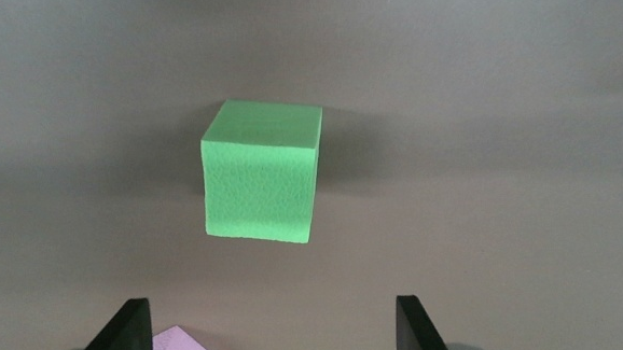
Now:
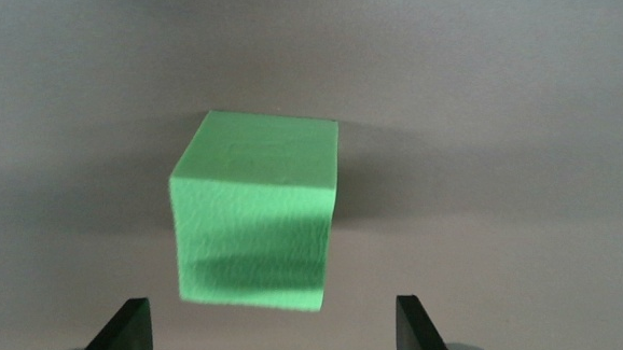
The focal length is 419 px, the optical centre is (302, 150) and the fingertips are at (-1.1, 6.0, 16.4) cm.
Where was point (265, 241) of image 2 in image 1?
[266, 187]
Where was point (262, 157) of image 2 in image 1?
[265, 129]
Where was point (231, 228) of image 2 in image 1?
[243, 177]
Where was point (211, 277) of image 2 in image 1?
[229, 215]
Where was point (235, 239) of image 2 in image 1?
[246, 185]
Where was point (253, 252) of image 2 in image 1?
[259, 195]
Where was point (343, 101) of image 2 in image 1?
[327, 91]
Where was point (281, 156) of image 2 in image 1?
[278, 129]
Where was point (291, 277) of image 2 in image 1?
[286, 213]
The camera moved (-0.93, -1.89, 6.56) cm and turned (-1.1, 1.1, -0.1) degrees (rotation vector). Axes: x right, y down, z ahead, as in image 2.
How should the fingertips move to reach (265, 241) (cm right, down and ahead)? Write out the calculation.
Match in image 1: (266, 187)
Lens distortion: small
Without the rotation = (266, 187) rotated by (1.1, -1.1, 0.1) degrees = (258, 179)
Disparity in y = 179 - 241 = -62 px
Pixels from centre = 179 - 150 = 29 px
Depth = (focal length * move down - pixels from centre * move ahead) / disparity = (419 * (-1.89) - 29 * 6.56) / (-62) = (-791.91 - 190.24) / (-62) = -982.15 / (-62) = 15.8 cm
Right of the camera = (x - centre x) * depth / focal length = (265 - 302) * 15.8 / 419 = -1.4 cm
Down from the camera = (y - centre y) * depth / focal length = (241 - 150) * 15.8 / 419 = 3.4 cm
Offset = (right, down, depth) - fingertips = (-1.4, 3.4, 15.8) - (-1.1, 6.0, 16.4) = (-0.3, -2.6, -0.6) cm
Between the fingers? no
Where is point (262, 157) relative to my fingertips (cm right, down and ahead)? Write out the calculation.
Match in image 1: (265, 129)
Lens distortion: small
Without the rotation = (265, 129) rotated by (1.1, -1.1, 0.1) degrees = (257, 121)
Disparity in y = 121 - 157 = -36 px
Pixels from centre = 121 - 150 = -29 px
Depth = (focal length * move down - pixels from centre * move ahead) / disparity = (419 * (-1.89) - (-29) * 6.56) / (-36) = (-791.91 - (-190.24)) / (-36) = -601.67 / (-36) = 16.7 cm
Right of the camera = (x - centre x) * depth / focal length = (262 - 302) * 16.7 / 419 = -1.6 cm
Down from the camera = (y - centre y) * depth / focal length = (157 - 150) * 16.7 / 419 = 0.3 cm
Offset = (right, down, depth) - fingertips = (-1.6, 0.3, 16.7) - (-1.1, 6.0, 16.4) = (-0.5, -5.7, 0.3) cm
Between the fingers? no
